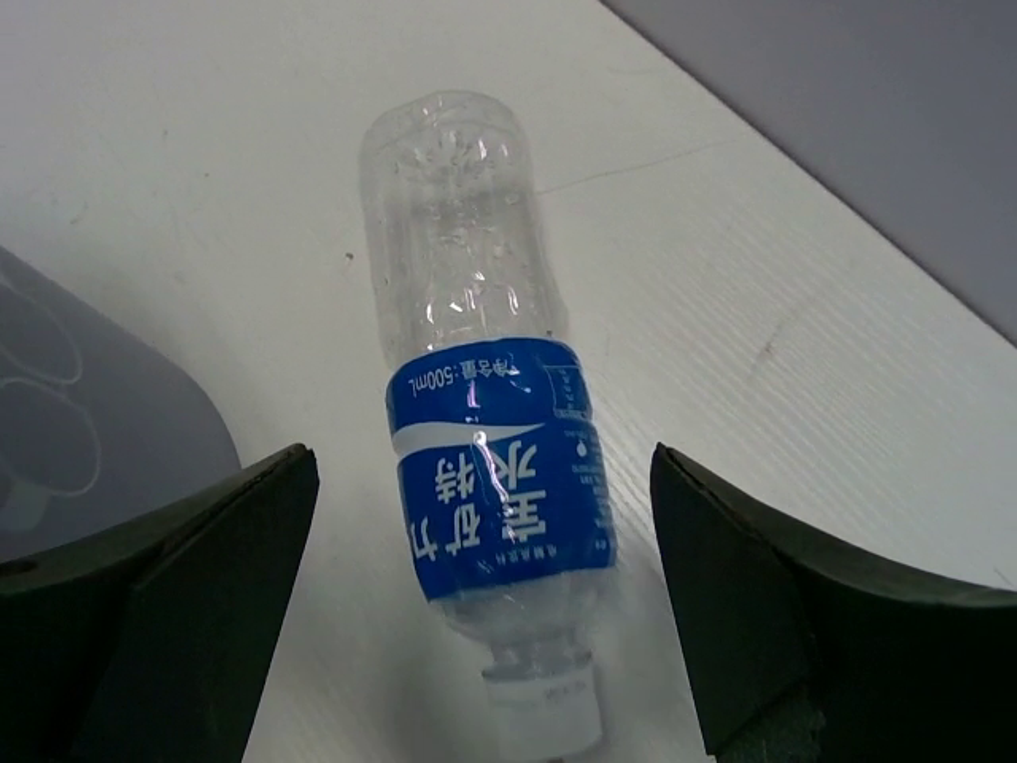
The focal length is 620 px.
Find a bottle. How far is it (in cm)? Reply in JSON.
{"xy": [502, 484], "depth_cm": 16.6}
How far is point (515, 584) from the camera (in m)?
0.16
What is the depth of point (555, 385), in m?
0.18
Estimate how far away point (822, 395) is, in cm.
22.5
